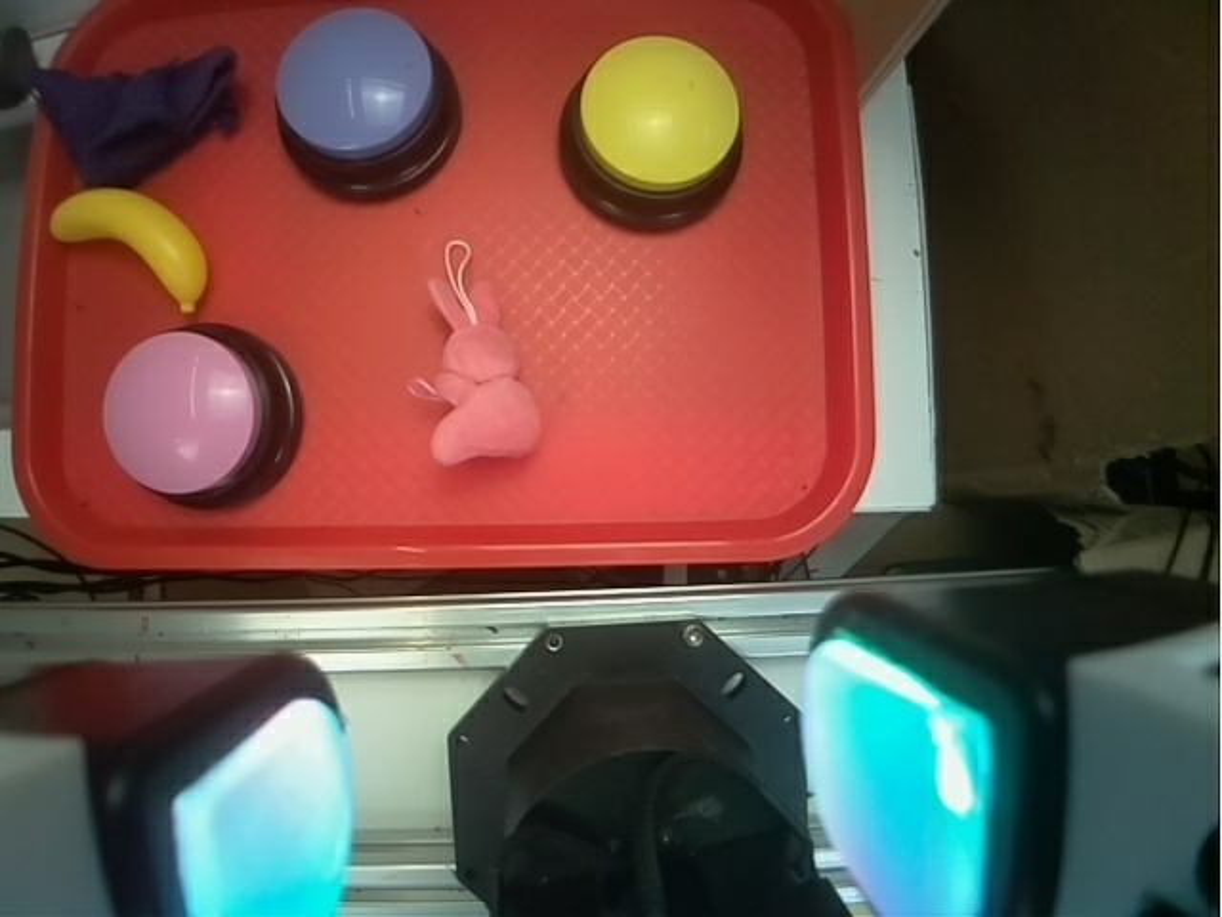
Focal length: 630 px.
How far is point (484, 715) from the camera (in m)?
0.262
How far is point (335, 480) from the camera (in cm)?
29.3
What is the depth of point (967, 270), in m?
0.309
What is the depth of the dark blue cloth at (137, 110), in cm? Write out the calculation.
Actual span ≈ 5.1 cm
Edge pixels: (133, 72), (146, 177)
Apparent span = √((146 − 133)² + (177 − 72)²) = 106 px
Distance from the camera = focal length × actual span / apparent span = 630 × 5.1 / 106 = 30.3 cm
